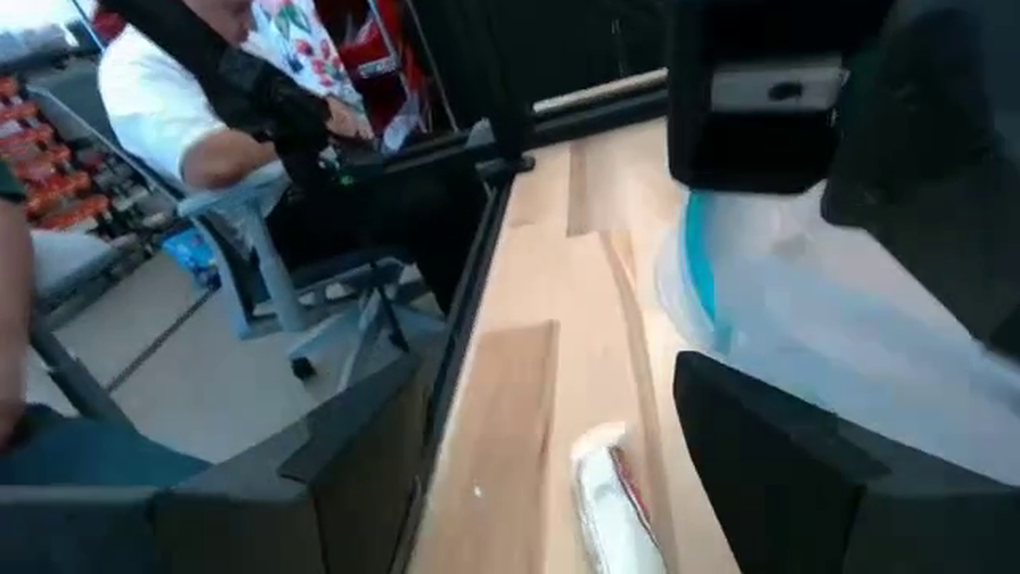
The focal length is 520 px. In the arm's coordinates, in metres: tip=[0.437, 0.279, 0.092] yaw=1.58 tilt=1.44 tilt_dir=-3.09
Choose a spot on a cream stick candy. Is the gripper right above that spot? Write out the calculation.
Cream stick candy: pixel (606, 495)
Where the gripper would land: below the picture
Gap right in the picture ≈ 0.000 m
Gap up in the picture ≈ 0.028 m
Picture right, in the arm's axes = (cos(yaw), sin(yaw)) = (cos(1.58), sin(1.58)) = (-0.009, 1.000)
Picture up, in the arm's axes = (-sin(yaw), cos(yaw)) = (-1.000, -0.009)
Move = gap right × picture right + gap up × picture up = 0.000 × (-0.009, 1.000) + 0.028 × (-1.000, -0.009) = (-0.028, 0.000) m
Goal = tip + move = (0.437, 0.279) + (-0.028, 0.000) = (0.409, 0.279) m
Distance to move = √((-0.028)² + 0.000²) = 0.028 m
Lined up (within 0.02 m)? 0.028 ≥ 0.02, so no
